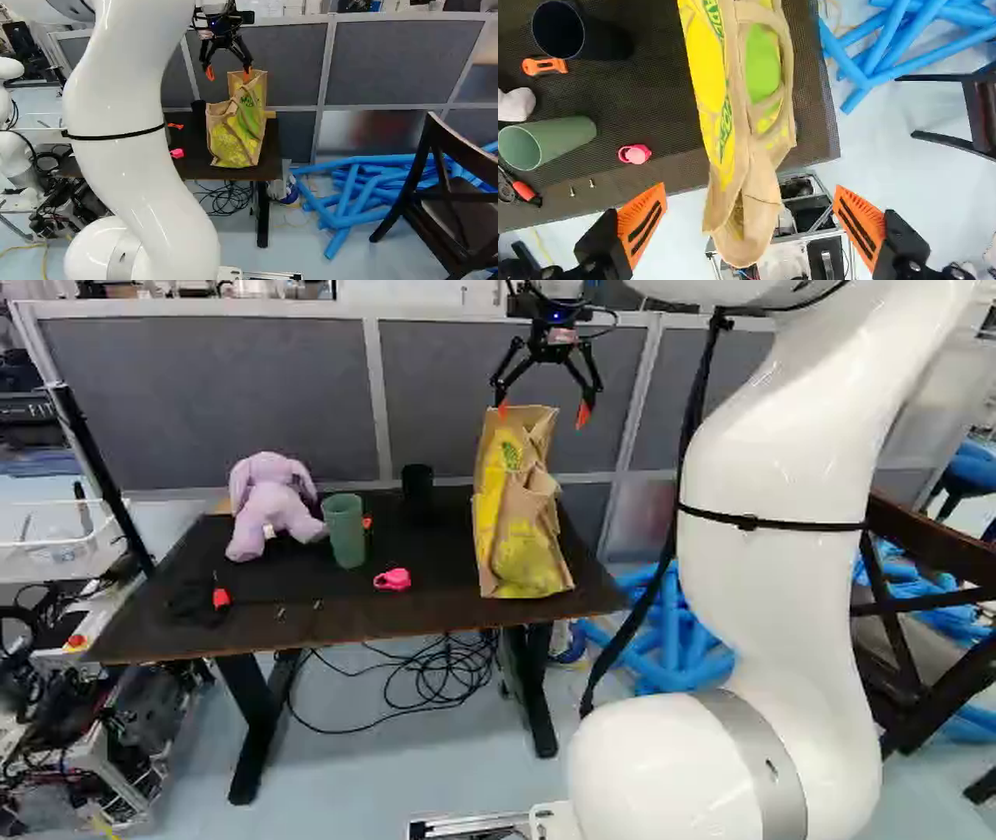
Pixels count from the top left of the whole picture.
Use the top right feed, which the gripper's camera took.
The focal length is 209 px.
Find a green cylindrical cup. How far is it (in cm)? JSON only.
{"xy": [564, 141], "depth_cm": 43.4}
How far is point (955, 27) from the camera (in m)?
1.046
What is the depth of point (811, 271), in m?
0.816
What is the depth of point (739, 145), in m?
0.255
